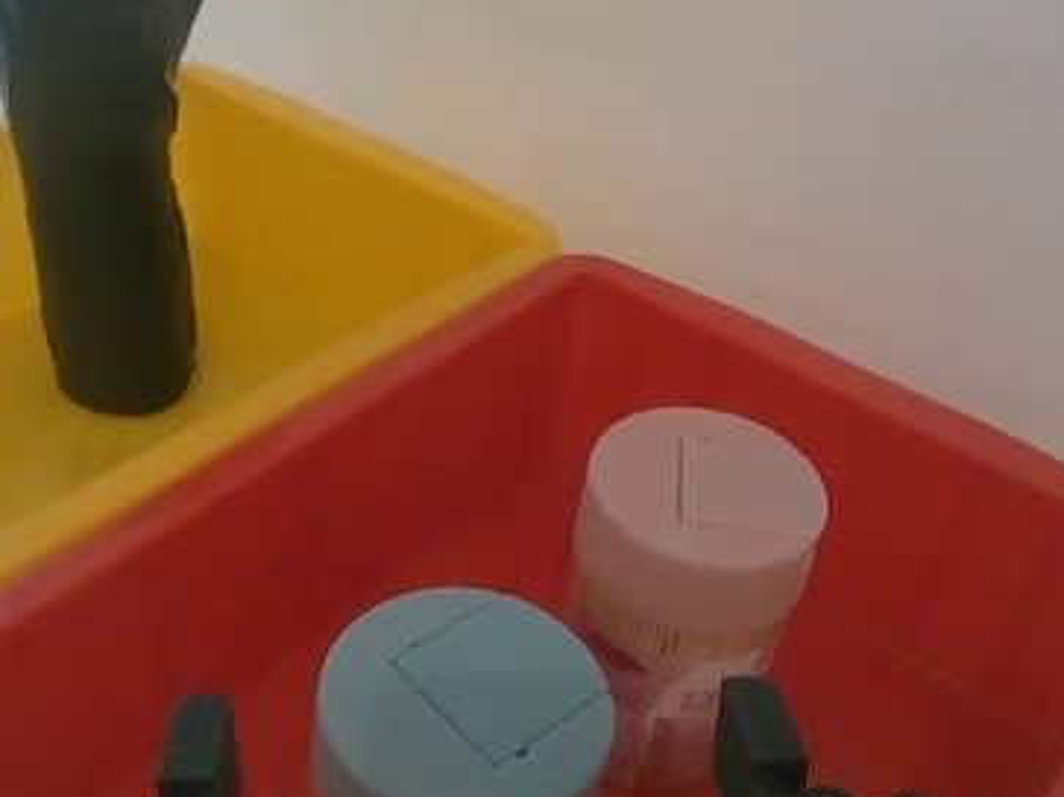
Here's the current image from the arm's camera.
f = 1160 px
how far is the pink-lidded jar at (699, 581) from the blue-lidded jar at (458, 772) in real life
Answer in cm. 6.9 cm
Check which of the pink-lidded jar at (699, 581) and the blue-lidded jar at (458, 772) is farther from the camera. The pink-lidded jar
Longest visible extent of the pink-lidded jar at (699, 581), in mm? 84 mm
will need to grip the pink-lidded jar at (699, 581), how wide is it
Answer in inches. 1.7 in
